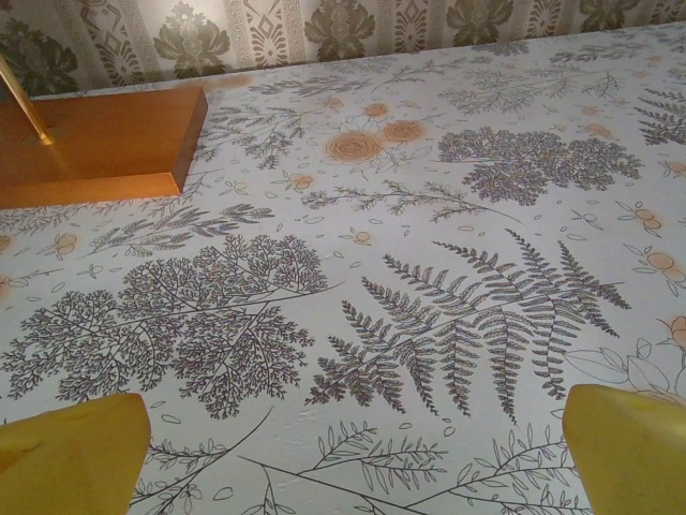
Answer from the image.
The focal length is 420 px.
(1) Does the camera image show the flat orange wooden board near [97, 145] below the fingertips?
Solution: No
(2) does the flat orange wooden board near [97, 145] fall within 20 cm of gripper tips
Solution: No
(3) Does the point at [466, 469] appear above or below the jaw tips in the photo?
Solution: Below
